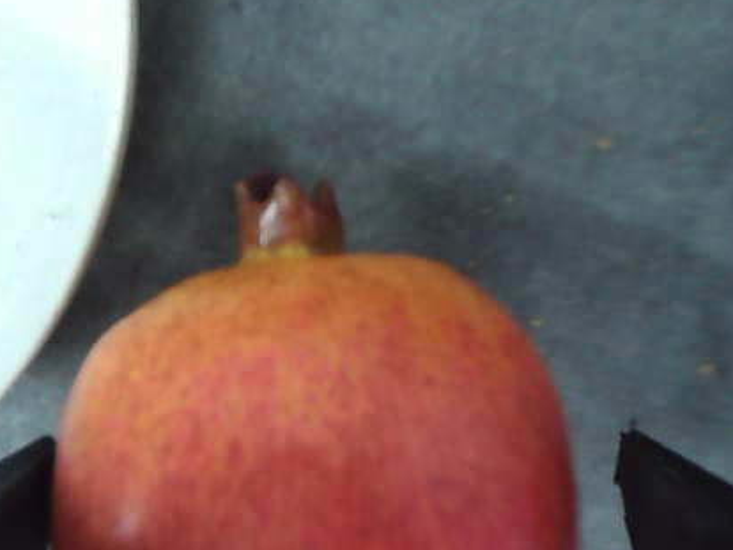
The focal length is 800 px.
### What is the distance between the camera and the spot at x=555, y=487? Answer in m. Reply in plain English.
The estimated depth of the spot at x=555, y=487 from the camera is 0.102 meters.

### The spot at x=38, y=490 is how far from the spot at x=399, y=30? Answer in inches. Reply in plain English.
The vector from the spot at x=399, y=30 to the spot at x=38, y=490 has a length of 3.9 inches.

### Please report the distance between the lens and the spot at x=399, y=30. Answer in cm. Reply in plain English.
From the lens, the spot at x=399, y=30 is about 15.0 centimeters away.

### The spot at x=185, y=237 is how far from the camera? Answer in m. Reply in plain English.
The depth of the spot at x=185, y=237 is 0.158 meters.

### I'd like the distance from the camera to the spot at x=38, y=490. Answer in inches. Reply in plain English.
The z-distance from the camera to the spot at x=38, y=490 is 4.2 inches.

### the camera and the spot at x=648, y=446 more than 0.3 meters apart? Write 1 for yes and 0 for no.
0

